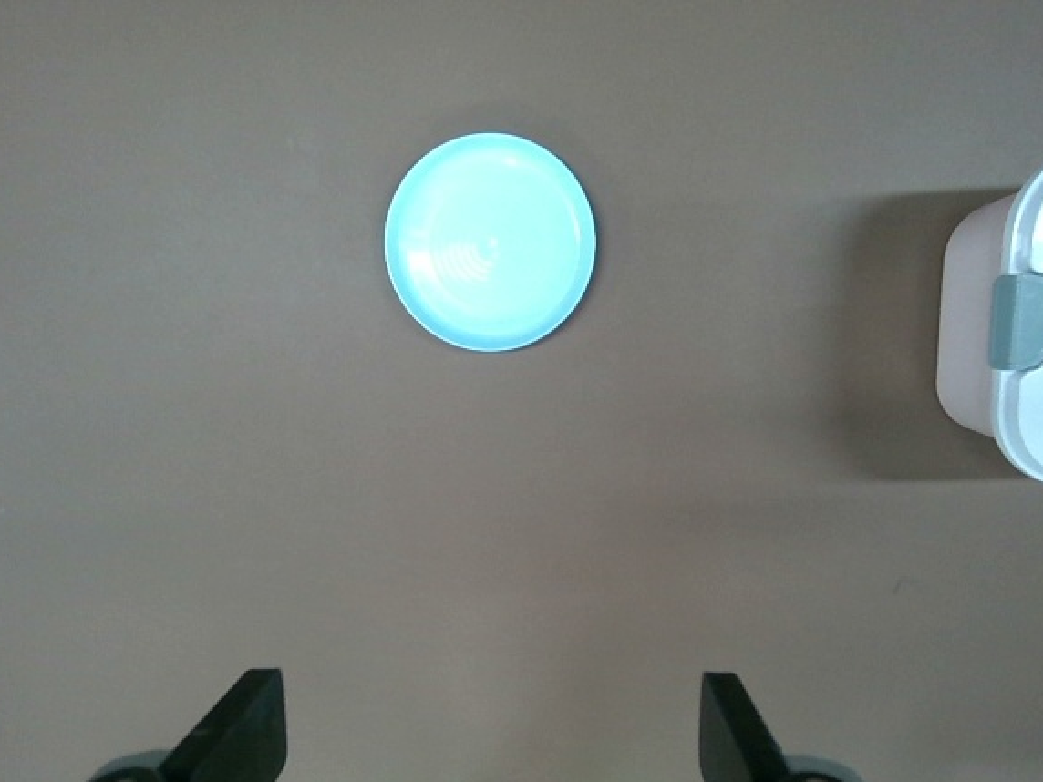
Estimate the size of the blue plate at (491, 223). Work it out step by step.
Real size ≈ 18.6 cm
Opposite edges: (490, 133), (490, 350)
Size in the image = 350 - 133 = 217 px
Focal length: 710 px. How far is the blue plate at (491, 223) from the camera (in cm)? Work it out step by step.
Depth = focal length × real size / size in the image = 710 × 18.6 / 217 = 60.9 cm
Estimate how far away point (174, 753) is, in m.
0.116
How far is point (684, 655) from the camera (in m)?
0.700
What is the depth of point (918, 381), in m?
0.642
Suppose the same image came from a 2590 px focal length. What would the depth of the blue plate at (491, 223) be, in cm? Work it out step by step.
Depth = focal length × real size / size in the image = 2590 × 18.6 / 217 = 222.0 cm
